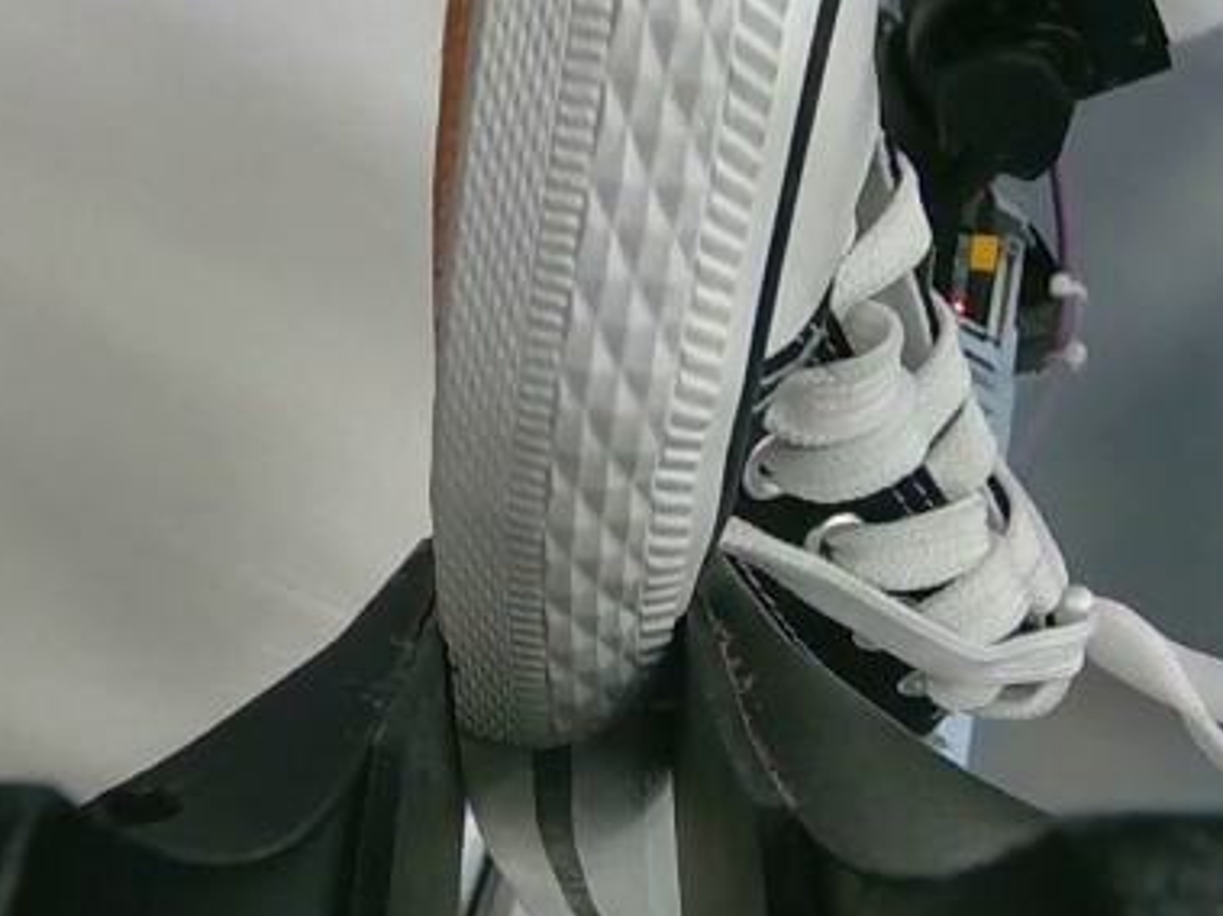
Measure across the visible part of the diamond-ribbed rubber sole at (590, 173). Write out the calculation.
Physical size ≈ 2.3 cm
Endpoints: (459, 151), (780, 205)
Apparent size = √((780 - 459)² + (205 - 151)²) = 326 px
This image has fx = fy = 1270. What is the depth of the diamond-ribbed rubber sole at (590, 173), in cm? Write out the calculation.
Distance = focal length × physical size / apparent size = 1270 × 2.3 / 326 = 9.0 cm
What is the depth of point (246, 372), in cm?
34.7
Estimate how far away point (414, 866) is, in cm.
9.0
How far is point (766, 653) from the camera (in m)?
0.106
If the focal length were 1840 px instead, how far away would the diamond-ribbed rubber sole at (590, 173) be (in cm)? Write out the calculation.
Distance = focal length × physical size / apparent size = 1840 × 2.3 / 326 = 13.0 cm
